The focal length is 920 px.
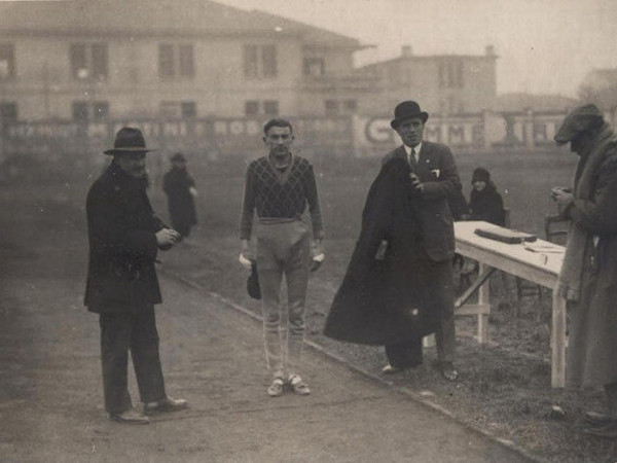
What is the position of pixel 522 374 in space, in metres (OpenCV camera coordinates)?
(1.75, 1.16, 7.52)

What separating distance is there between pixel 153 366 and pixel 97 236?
3.39 feet

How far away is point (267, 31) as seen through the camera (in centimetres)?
4859

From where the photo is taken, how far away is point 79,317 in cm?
1048

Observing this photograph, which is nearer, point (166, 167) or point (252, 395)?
point (252, 395)

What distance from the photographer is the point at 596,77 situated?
27.3 meters

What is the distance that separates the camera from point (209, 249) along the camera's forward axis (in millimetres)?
17281

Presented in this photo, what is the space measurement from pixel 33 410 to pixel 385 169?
10.6ft

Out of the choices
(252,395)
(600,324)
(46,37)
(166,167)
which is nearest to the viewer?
(600,324)

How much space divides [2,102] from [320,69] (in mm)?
18382

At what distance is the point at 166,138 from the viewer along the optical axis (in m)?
38.1

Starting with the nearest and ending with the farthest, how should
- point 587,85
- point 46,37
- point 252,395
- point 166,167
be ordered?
point 252,395 → point 587,85 → point 166,167 → point 46,37

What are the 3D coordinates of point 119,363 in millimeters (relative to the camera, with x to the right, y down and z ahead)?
(-1272, 891, 6219)

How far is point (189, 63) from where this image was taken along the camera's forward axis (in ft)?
157

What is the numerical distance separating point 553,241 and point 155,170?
2498 cm

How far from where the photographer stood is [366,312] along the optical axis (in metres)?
7.53

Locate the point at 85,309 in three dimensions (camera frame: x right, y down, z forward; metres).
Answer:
(-2.69, 0.94, 11.12)

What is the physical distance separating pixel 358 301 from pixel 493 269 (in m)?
1.49

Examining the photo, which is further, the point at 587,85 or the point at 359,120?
the point at 359,120

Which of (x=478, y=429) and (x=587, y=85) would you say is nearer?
(x=478, y=429)

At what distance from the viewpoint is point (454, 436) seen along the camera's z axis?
5.83 metres

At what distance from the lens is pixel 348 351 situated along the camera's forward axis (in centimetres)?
858

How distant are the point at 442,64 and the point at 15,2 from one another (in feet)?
94.9
